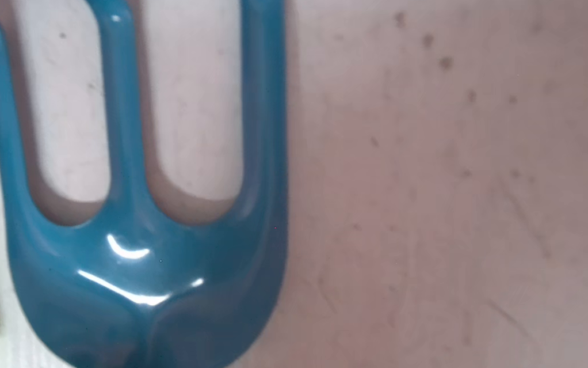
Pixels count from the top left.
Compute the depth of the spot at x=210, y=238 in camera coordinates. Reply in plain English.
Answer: It's roughly 83 millimetres from the lens.
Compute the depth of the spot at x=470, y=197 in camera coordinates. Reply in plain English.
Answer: It's roughly 87 millimetres from the lens.
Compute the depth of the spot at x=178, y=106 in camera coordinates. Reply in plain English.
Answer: It's roughly 86 millimetres from the lens.
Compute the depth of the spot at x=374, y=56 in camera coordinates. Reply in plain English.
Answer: It's roughly 85 millimetres from the lens.
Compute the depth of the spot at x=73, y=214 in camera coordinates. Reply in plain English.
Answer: It's roughly 89 millimetres from the lens.
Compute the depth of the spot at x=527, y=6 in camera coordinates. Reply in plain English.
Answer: It's roughly 84 millimetres from the lens.
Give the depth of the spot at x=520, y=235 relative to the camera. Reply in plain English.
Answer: Estimated at 87 millimetres.
